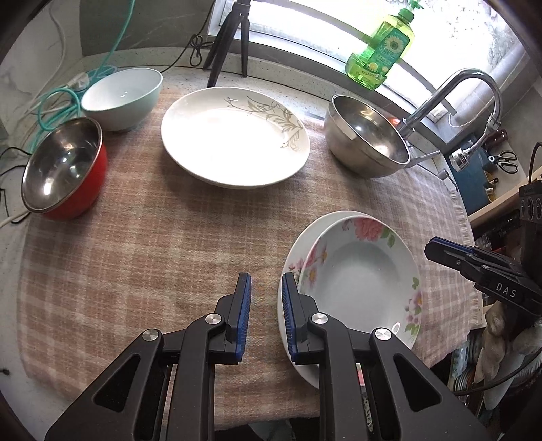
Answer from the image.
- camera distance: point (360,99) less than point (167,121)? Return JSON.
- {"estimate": false}
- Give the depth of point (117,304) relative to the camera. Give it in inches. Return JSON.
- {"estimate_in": 5.6}
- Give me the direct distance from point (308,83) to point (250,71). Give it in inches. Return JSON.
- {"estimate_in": 5.3}
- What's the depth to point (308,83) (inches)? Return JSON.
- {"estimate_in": 15.5}
